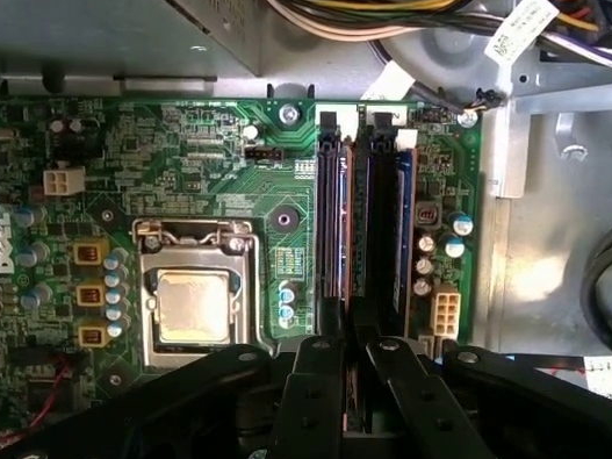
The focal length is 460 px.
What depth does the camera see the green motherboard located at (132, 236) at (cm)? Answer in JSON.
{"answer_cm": 19.2}
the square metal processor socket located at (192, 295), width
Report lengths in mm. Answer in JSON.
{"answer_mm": 30}
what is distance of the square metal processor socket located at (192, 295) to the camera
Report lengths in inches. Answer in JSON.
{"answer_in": 7.6}
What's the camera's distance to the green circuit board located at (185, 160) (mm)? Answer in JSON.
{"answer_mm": 190}
